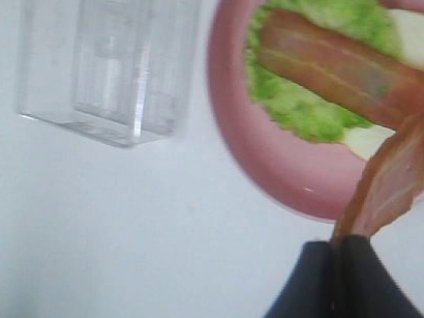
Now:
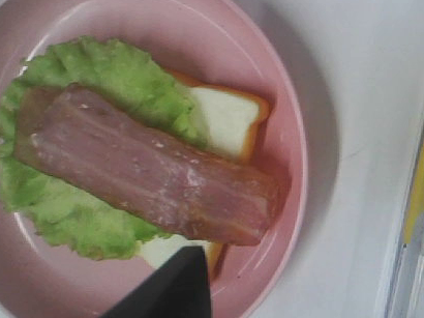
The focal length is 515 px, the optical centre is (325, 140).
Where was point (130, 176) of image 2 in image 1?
[339, 78]
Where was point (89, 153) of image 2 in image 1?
[309, 60]
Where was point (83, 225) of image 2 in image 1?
[304, 116]
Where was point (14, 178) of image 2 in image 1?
[257, 78]
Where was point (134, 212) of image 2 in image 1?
[340, 103]
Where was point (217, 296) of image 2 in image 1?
[396, 186]
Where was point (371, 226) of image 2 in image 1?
out of view
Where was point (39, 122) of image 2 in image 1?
[274, 36]
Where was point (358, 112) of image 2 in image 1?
out of view
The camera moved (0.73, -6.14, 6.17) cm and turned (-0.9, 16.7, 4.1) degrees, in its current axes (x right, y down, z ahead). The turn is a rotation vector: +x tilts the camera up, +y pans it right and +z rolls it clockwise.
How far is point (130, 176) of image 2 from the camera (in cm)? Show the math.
Same point in image 1: (339, 78)
Lens distortion: small
With the camera's turn undone = (339, 78) rotated by (0.9, -16.7, -4.1) degrees = (181, 72)
Disparity in y = 72 - 176 = -104 px
Pixels from centre = 72 - 140 = -68 px
Depth = (focal length * move down - pixels from centre * move ahead) / disparity = (515 * (-6.14) - (-68) * 6.17) / (-104) = (-3162.1 - (-419.56)) / (-104) = -2742.54 / (-104) = 26.4 cm
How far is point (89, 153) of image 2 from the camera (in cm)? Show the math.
Same point in image 1: (309, 60)
Lens distortion: small
With the camera's turn undone = (309, 60) rotated by (0.9, -16.7, -4.1) degrees = (146, 54)
Disparity in y = 54 - 153 = -99 px
Pixels from centre = 54 - 140 = -86 px
Depth = (focal length * move down - pixels from centre * move ahead) / disparity = (515 * (-6.14) - (-86) * 6.17) / (-99) = (-3162.1 - (-530.62)) / (-99) = -2631.48 / (-99) = 26.6 cm
